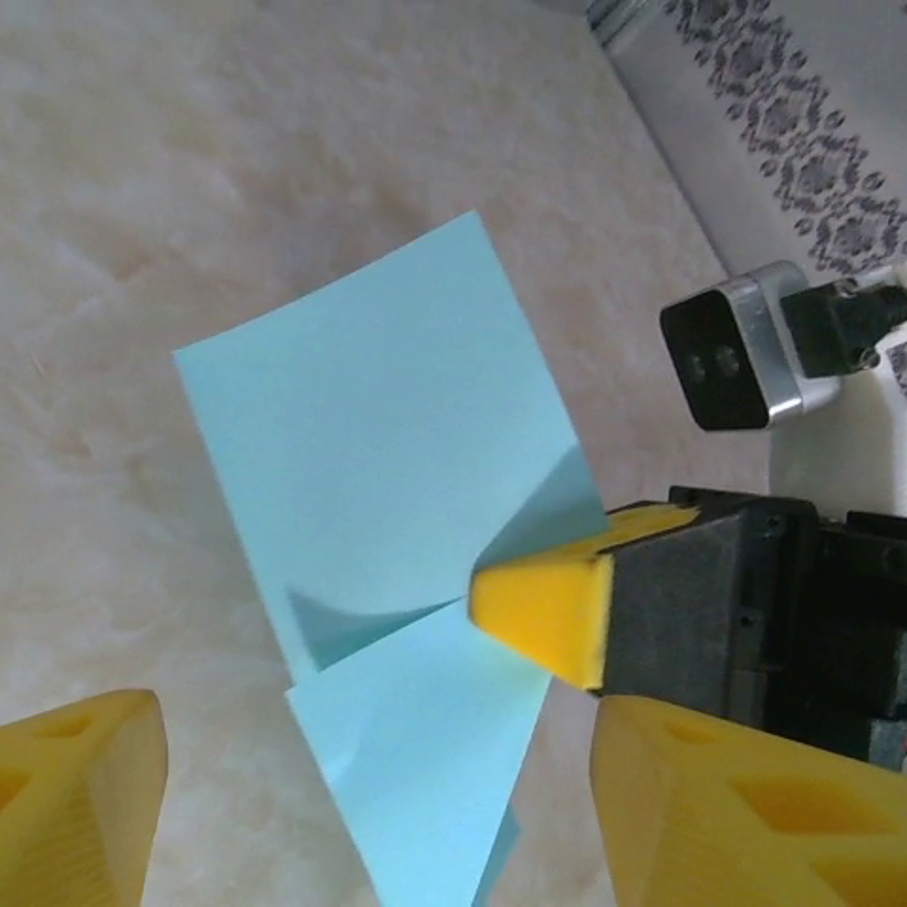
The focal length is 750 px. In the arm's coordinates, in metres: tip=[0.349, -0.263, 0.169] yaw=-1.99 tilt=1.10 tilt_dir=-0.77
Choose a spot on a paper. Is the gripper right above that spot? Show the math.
Paper: pixel (382, 420)
Where the gripper would land: (68, 816)
Offset right in the image ≈ 0.042 m
Offset up in the image ≈ 0.097 m
Image right, in the arm's axes = (cos(yaw), sin(yaw)) = (cos(-1.99), sin(-1.99)) = (-0.407, -0.913)
Image up, in the arm's axes = (-sin(yaw), cos(yaw)) = (0.913, -0.407)
Move = offset right × image right + offset up × image up = 0.042 × (-0.407, -0.913) + 0.097 × (0.913, -0.407) = (0.071, -0.078) m
Goal = tip + move = (0.349, -0.263) + (0.071, -0.078) = (0.420, -0.341) m
Length of the move = √(0.071² + (-0.078)²) = 0.105 m
Lined up (within 0.02 m)? 0.105 ≥ 0.02, so no
